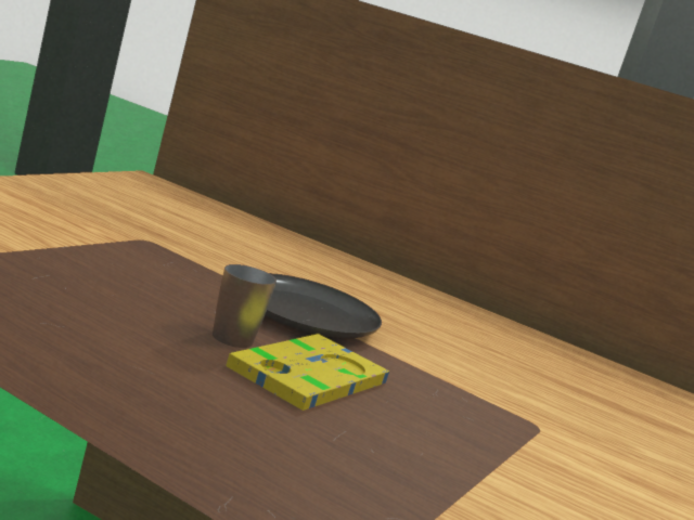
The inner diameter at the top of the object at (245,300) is 4.7 cm.
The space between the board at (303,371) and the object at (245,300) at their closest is 2.0 cm.
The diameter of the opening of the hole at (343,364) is 4.3 cm.
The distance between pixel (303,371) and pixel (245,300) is 8.5 cm.
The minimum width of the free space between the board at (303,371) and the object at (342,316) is 0.5 cm.
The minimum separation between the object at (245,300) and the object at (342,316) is 4.2 cm.
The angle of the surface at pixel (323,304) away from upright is 88 deg.
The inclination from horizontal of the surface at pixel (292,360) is 1 deg.
